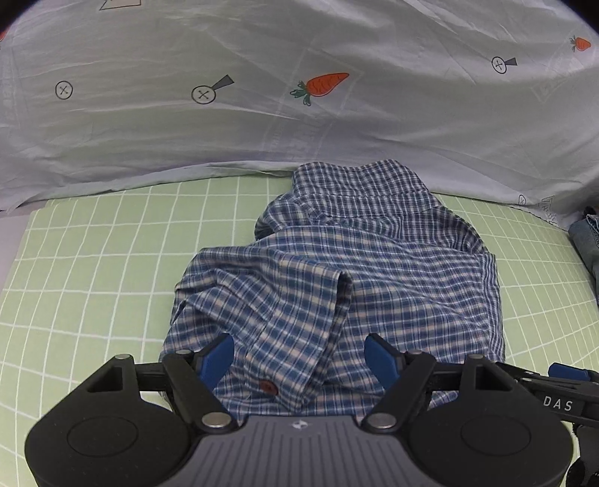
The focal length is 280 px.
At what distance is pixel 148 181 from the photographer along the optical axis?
0.320 meters

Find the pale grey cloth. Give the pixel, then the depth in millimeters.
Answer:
(261, 123), 312 millimeters

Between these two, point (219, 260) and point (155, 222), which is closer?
point (219, 260)

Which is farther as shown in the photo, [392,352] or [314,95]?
[314,95]

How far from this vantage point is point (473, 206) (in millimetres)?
399

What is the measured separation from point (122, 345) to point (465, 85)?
507 millimetres

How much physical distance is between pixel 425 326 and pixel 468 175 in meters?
0.354

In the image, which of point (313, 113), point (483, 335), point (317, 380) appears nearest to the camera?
point (317, 380)

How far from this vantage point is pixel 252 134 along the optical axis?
32.2 cm

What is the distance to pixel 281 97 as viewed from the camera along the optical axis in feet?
0.940

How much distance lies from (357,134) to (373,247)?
20.8 cm

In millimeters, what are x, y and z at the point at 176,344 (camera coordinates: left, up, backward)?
(89, -51, -184)

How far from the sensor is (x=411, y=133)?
34.9 centimetres

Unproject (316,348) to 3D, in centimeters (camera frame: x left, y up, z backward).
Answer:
(-1.0, -4.6, -16.9)

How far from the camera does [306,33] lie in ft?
0.709

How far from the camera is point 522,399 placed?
0.179ft

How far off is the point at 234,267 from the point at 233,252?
0.011m

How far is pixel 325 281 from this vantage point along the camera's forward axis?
17.1 cm
